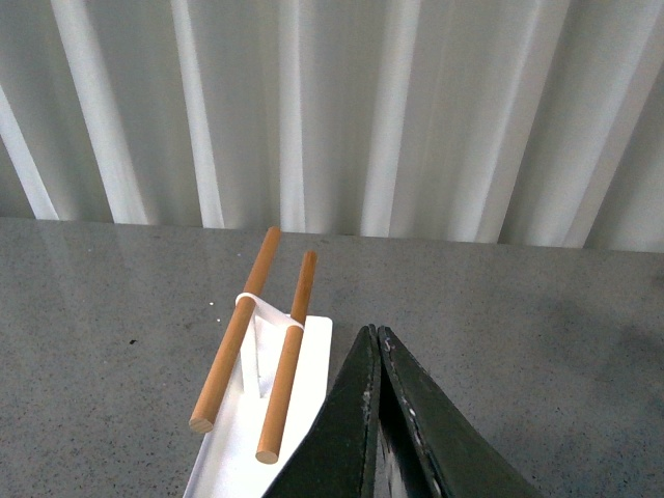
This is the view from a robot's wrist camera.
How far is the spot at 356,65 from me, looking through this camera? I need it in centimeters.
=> 58.1 centimeters
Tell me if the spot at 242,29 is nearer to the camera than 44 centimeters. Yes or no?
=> no
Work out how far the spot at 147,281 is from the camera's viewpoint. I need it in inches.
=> 23.0 inches
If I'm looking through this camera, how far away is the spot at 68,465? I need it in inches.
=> 14.0 inches
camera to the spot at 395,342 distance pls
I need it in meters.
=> 0.091 meters
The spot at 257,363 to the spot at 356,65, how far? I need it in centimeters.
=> 42.8 centimeters
